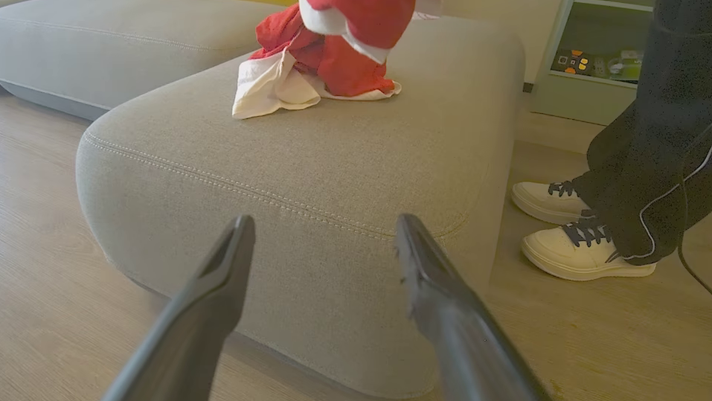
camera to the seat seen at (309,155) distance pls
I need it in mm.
399 mm.
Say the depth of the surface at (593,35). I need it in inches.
54.9 in.
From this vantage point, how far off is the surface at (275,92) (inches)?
18.0 in.
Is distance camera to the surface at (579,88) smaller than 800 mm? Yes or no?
No.
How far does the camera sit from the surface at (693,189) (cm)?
60.9 cm.
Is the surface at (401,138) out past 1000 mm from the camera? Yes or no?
No.
